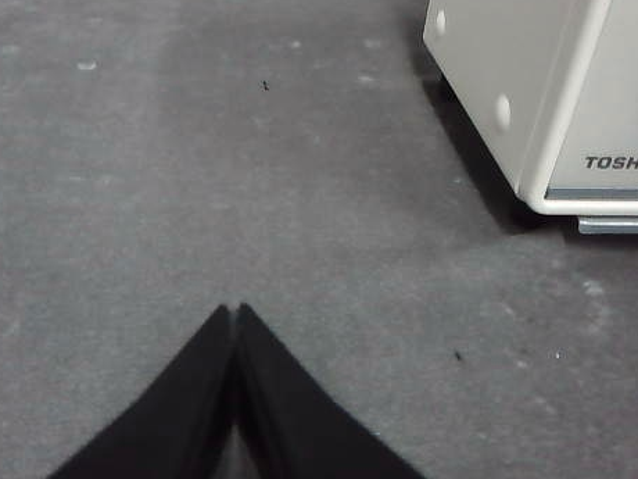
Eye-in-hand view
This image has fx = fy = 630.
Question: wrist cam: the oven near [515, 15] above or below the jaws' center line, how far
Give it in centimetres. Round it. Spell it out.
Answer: up: three centimetres

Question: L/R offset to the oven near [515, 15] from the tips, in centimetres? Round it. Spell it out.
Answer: right: fourteen centimetres

